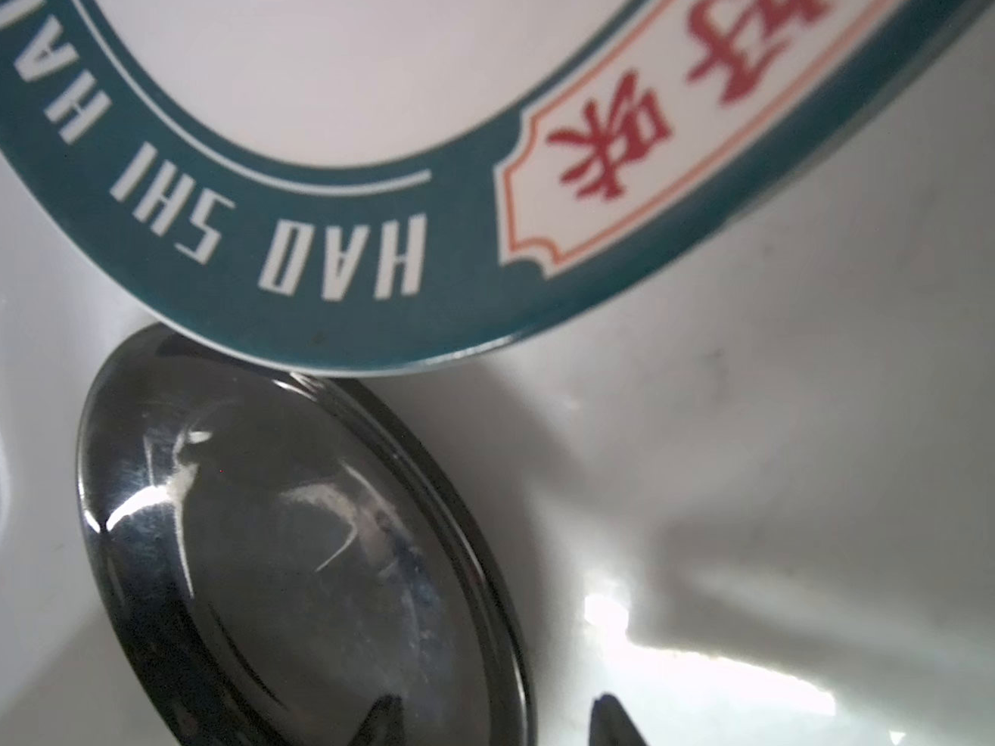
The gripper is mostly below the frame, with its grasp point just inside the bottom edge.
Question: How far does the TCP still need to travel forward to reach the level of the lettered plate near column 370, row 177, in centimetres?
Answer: The lettered plate near column 370, row 177: 1.9cm.

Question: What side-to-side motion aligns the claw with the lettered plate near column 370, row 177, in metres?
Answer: My estimate is 0.017m left.

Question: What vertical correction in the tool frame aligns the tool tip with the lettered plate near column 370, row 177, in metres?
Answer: Move the gripper 0.085m up.

